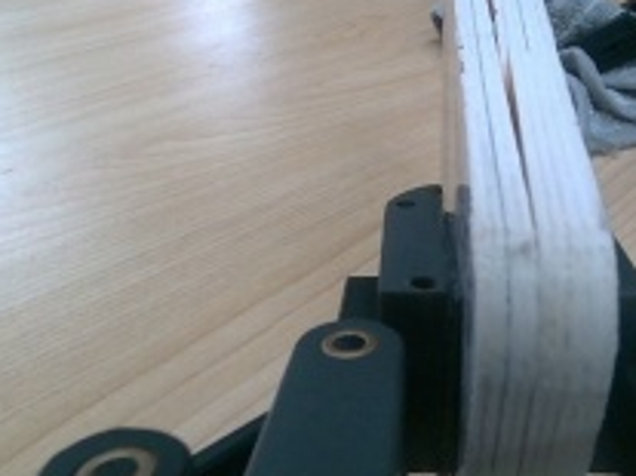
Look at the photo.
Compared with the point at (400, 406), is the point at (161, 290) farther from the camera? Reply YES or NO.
YES.
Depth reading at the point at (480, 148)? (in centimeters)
That's 7.1 centimeters.
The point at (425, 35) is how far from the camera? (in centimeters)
The point at (425, 35) sits about 40.3 centimeters away.
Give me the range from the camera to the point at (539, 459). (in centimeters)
I'd say 6.6 centimeters.
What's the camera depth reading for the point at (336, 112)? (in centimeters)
About 32.4 centimeters from the camera.
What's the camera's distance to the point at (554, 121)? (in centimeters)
Roughly 7.4 centimeters.
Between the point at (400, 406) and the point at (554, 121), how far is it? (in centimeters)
Just about 3.7 centimeters.
